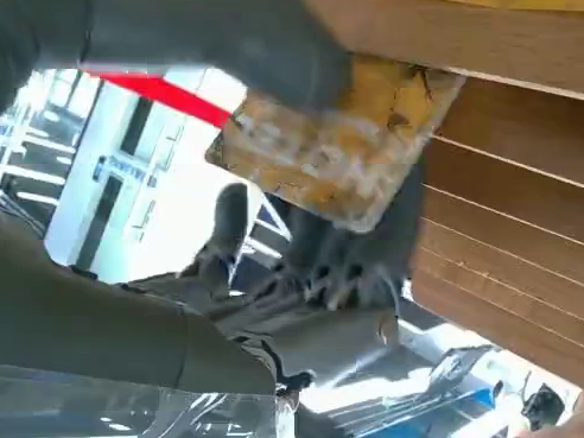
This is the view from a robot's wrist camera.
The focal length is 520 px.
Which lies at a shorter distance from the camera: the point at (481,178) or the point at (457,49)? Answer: the point at (457,49)
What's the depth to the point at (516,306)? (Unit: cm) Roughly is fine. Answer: 20 cm
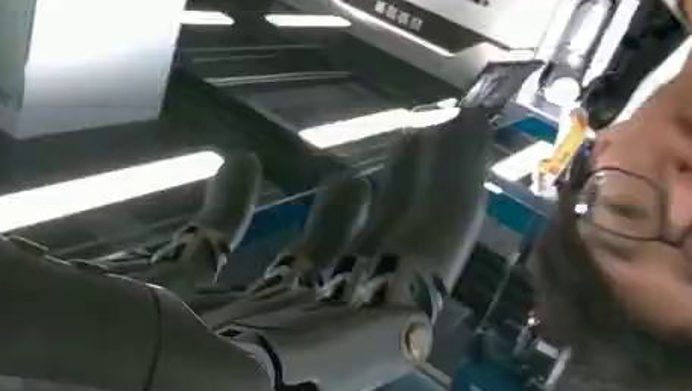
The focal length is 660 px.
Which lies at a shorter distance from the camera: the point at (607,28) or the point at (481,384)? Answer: the point at (607,28)
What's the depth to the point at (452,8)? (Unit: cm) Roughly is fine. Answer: 688 cm
